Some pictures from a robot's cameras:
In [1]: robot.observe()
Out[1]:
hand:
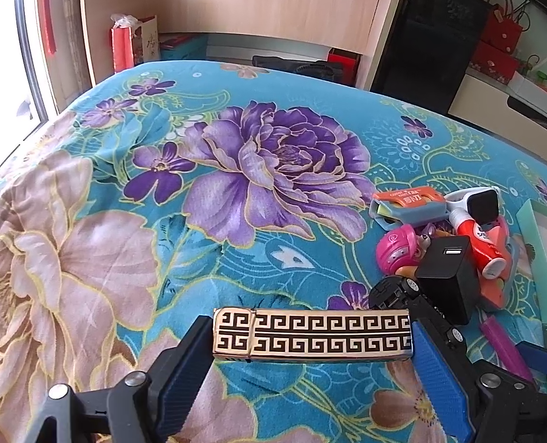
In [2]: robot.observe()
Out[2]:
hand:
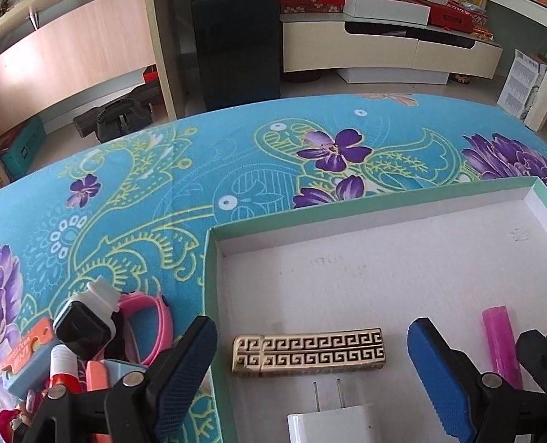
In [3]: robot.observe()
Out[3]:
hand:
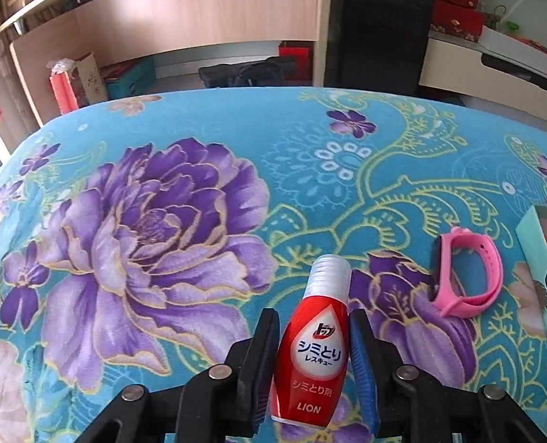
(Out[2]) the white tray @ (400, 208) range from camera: 19 cm.
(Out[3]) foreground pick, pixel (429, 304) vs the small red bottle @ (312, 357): The small red bottle @ (312, 357).
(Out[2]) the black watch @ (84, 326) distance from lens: 13 cm.
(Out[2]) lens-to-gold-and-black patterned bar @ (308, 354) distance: 14 cm.
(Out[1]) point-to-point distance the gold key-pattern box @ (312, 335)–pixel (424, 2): 125 cm.
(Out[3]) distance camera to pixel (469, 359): 12 cm.
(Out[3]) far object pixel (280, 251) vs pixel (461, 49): Pixel (461, 49).
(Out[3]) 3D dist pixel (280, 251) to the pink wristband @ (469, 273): 12 cm.
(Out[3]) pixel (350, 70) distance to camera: 103 cm.
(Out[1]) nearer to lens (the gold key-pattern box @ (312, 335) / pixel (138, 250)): The gold key-pattern box @ (312, 335).
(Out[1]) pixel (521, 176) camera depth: 31 cm.
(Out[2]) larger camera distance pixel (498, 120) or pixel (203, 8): Pixel (203, 8).
